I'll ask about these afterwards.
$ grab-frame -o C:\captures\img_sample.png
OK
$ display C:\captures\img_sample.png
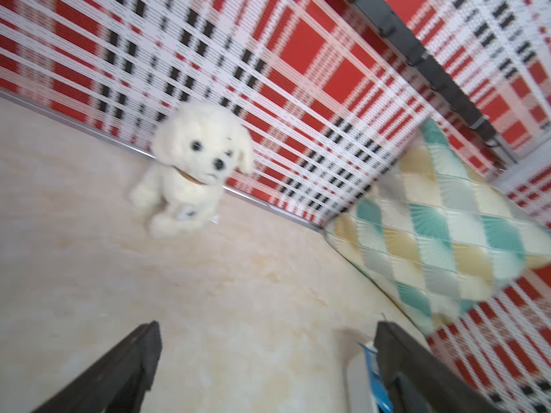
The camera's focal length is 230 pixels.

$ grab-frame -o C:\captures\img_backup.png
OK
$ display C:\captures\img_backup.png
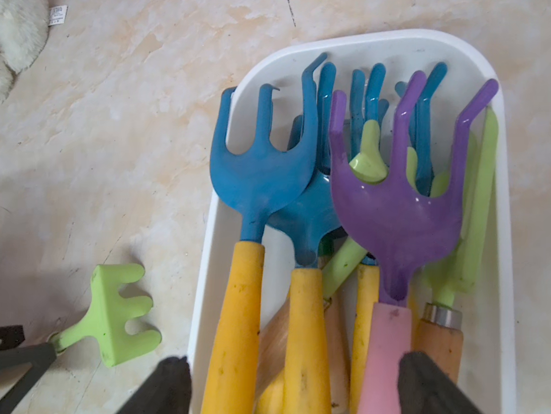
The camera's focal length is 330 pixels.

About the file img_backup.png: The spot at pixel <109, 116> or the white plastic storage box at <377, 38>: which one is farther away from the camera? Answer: the spot at pixel <109, 116>
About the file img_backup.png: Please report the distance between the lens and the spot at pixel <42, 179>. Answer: 39.0 cm
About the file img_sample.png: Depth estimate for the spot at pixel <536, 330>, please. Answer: 57.1 cm
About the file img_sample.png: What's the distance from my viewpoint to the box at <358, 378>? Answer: 40.0 cm
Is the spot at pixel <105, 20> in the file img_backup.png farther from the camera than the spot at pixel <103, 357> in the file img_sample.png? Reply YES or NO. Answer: YES
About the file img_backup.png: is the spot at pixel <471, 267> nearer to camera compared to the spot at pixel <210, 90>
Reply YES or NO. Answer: YES
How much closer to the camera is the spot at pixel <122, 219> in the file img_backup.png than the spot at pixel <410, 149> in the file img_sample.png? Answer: 28.1 cm
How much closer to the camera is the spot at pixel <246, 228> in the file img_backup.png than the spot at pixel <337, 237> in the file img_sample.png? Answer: 50.4 cm
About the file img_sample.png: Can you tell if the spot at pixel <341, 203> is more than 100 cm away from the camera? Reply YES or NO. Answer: NO
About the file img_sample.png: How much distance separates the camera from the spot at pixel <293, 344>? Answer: 42.2 cm
